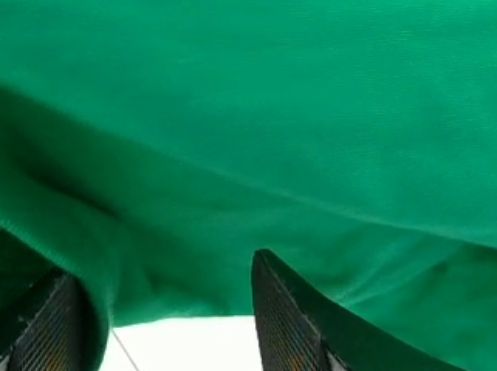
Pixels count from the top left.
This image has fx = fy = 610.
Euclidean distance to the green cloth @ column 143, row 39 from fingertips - 5.3 cm
